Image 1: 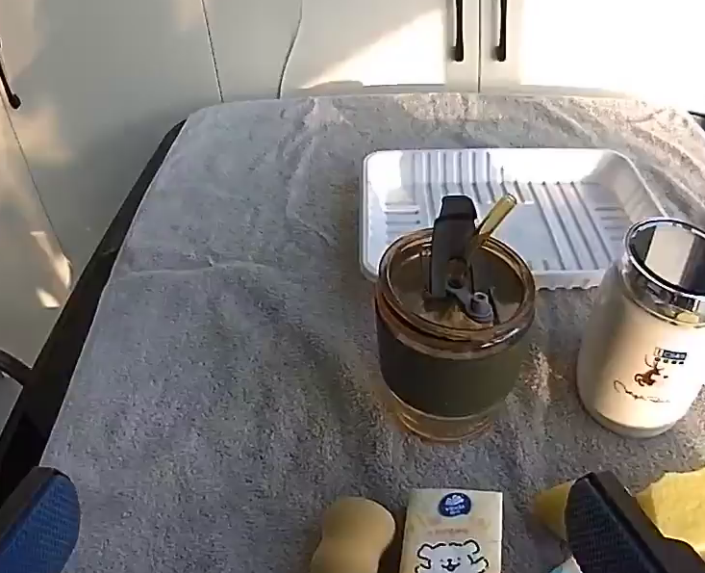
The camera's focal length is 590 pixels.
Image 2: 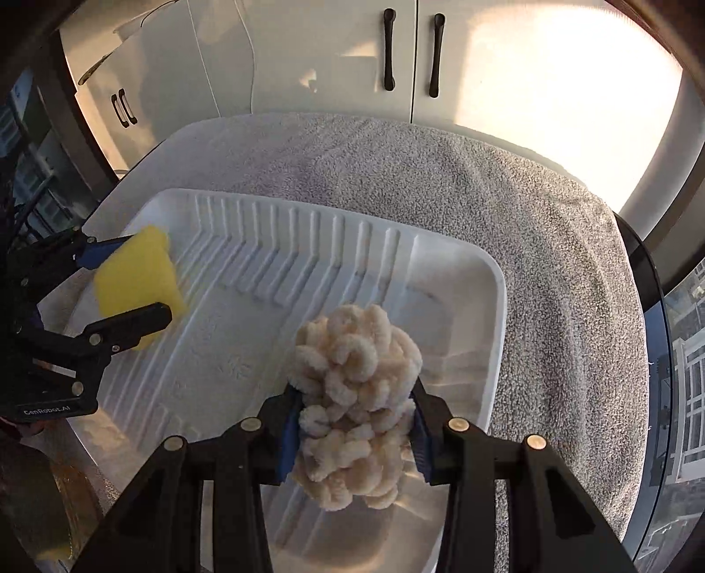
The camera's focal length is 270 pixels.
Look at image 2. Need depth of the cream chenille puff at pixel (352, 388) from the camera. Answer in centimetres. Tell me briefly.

8.8 centimeters, roughly.

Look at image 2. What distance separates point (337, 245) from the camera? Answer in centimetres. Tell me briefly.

Depth: 15.4 centimeters.

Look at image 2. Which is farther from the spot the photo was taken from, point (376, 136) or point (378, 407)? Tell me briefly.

Probably point (376, 136).

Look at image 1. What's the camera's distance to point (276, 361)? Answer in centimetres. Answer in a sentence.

It's roughly 42.4 centimeters from the lens.

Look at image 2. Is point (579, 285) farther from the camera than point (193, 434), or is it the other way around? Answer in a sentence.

Point (579, 285) is deeper.

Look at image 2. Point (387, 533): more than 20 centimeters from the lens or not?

Nope.

